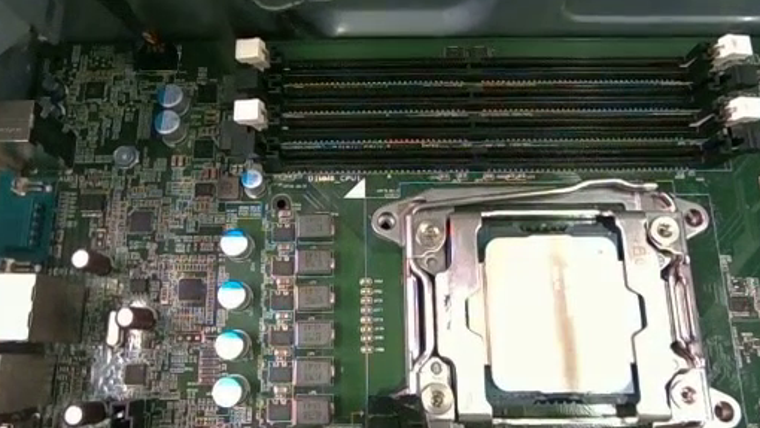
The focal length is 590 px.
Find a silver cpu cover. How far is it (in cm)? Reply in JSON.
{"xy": [552, 328], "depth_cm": 16.4}
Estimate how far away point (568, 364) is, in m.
0.161
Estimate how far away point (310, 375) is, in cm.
16.2
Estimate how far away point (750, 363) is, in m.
0.169
